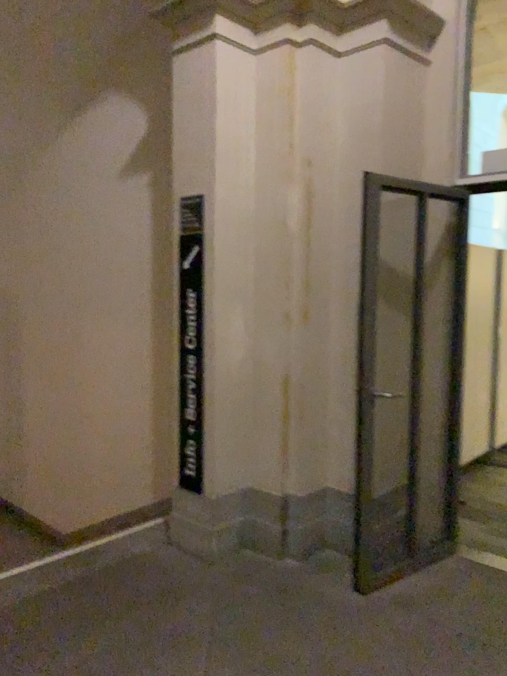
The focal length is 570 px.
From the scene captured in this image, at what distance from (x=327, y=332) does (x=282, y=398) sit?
1.51ft

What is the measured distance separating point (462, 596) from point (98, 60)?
14.1ft

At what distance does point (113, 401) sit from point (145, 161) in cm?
185

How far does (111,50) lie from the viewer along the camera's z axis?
417 centimetres

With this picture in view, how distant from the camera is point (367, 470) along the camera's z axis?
292 cm

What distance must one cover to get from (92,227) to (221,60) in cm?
192

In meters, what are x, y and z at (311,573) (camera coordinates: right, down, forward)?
(0.31, 1.30, 3.12)

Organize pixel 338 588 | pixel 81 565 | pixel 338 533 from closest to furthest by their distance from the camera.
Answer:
pixel 338 588 → pixel 81 565 → pixel 338 533

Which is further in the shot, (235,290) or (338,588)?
(235,290)

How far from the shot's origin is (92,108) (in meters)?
4.48

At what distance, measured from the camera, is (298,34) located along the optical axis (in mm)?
3098

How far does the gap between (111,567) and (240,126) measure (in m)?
2.57

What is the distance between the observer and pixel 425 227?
335cm

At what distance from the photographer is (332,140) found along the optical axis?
3176mm

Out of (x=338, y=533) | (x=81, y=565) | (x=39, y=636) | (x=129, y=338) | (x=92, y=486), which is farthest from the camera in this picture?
(x=92, y=486)

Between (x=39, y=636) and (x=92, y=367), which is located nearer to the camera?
(x=39, y=636)

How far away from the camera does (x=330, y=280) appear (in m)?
3.24

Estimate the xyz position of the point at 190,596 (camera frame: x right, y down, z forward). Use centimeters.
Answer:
(-33, 132, 287)

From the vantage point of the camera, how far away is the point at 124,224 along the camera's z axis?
4.30 meters

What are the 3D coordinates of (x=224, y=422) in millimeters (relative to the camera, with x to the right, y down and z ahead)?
(-176, 505, 3311)

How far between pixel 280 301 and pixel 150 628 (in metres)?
1.78

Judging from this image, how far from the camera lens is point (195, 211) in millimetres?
3188
